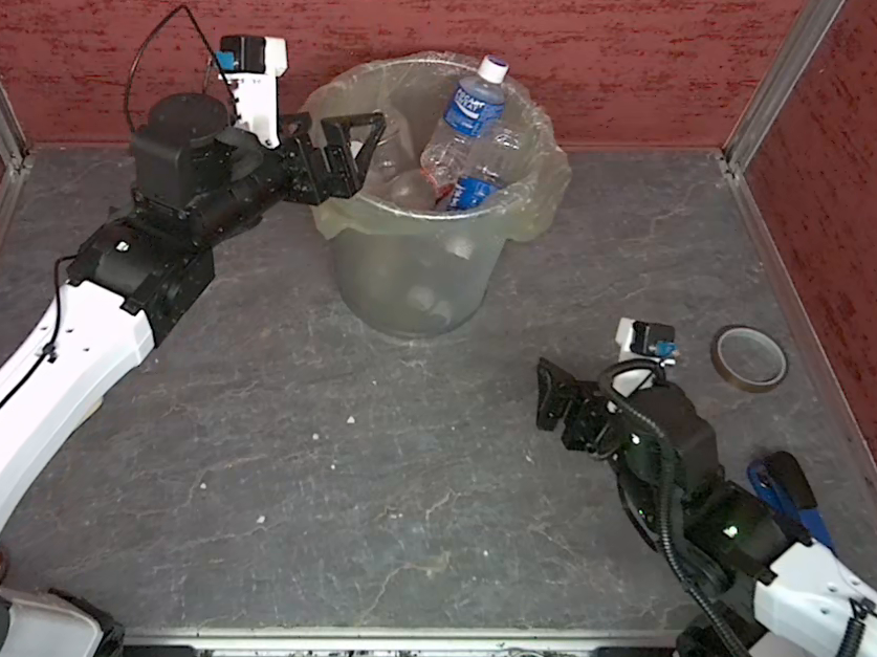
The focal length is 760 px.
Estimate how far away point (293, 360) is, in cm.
99.9
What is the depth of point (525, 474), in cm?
90.6
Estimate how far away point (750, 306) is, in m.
1.06
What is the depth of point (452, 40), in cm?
109.7
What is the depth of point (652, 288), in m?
1.07
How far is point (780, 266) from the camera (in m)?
1.16
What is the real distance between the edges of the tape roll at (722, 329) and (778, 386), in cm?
9.3
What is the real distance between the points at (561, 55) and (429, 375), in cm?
51.0
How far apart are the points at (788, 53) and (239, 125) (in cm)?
87.7
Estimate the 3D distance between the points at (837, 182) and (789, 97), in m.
0.17
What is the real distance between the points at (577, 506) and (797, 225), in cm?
56.4
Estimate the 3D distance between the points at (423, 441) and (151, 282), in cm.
52.2
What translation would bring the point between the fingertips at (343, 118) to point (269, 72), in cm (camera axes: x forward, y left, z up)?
-8.8, 6.0, 2.6
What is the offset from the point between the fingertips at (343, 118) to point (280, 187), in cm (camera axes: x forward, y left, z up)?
-7.9, 5.2, -6.7
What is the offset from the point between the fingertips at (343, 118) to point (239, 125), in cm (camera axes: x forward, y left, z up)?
-8.7, 8.5, -1.7
